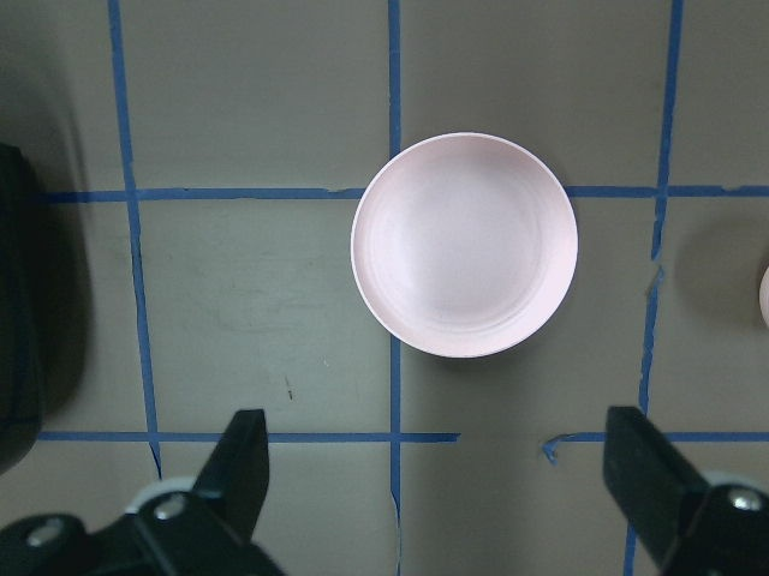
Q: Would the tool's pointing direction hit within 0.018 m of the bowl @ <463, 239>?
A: no
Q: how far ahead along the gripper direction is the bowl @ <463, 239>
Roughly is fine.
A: Moving straight along its axis, the tool tip reaches the level of the bowl @ <463, 239> after 36 cm.
